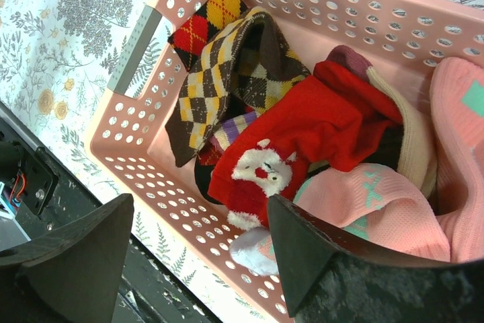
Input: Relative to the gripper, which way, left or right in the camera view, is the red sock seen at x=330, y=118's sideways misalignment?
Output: Right.
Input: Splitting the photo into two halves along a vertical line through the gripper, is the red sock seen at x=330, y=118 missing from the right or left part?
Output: Left.
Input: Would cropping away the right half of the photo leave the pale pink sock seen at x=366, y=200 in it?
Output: No.
